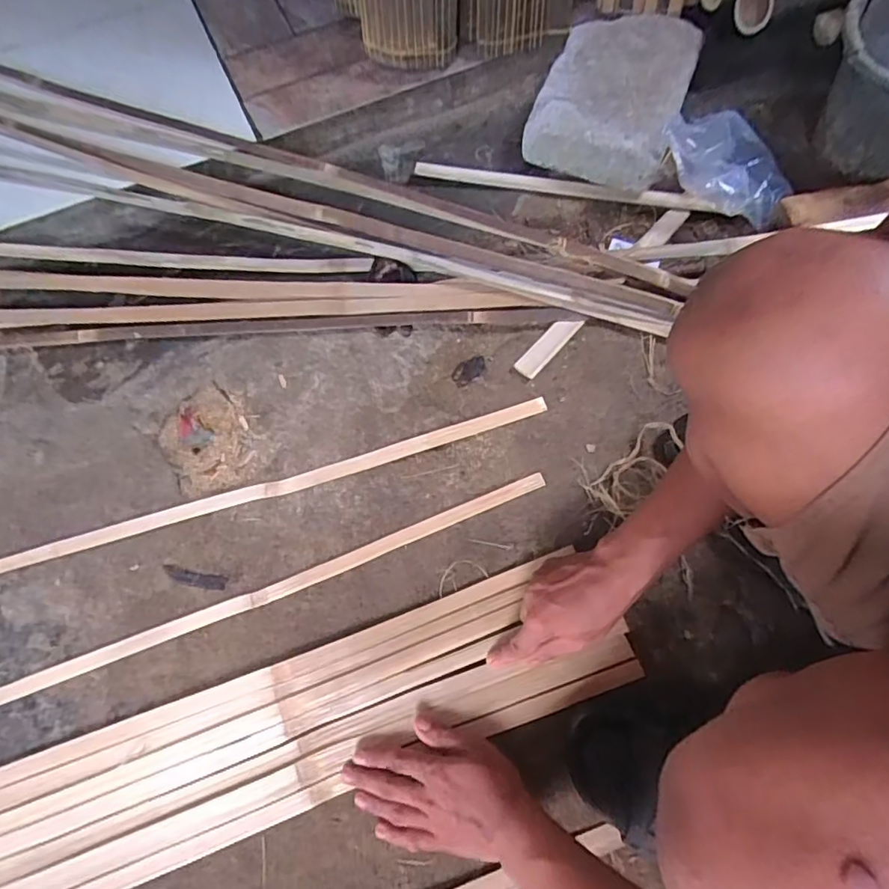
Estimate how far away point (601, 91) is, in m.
0.782
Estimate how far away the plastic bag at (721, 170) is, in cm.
75.0
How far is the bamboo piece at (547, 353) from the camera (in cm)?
71.1
